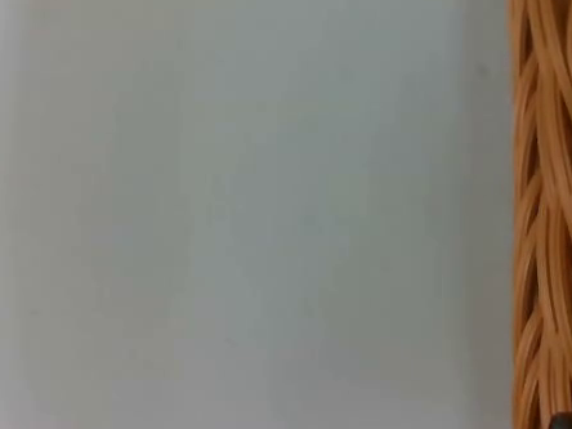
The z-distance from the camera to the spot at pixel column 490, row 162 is 354 mm.
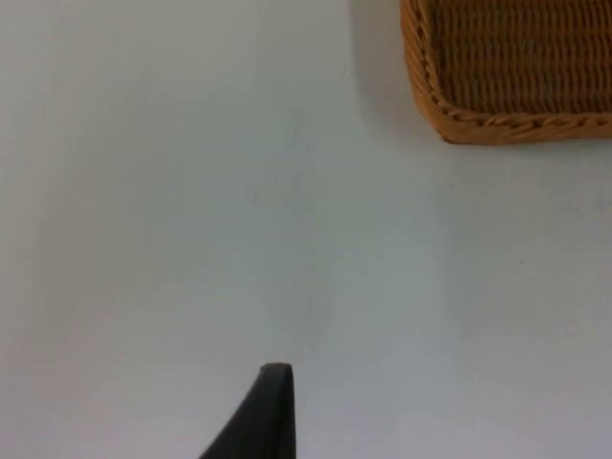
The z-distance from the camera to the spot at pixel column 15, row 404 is 335 mm.
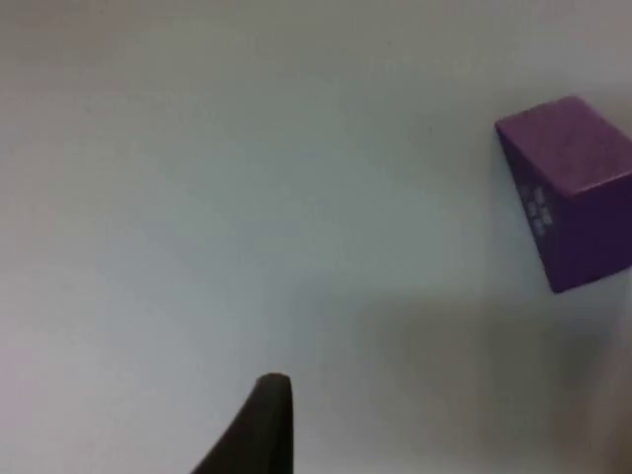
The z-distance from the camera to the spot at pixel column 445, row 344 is 192 mm.
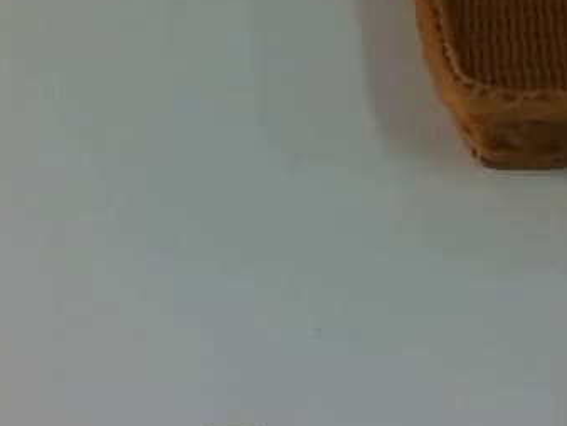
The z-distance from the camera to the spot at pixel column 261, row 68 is 602 mm.
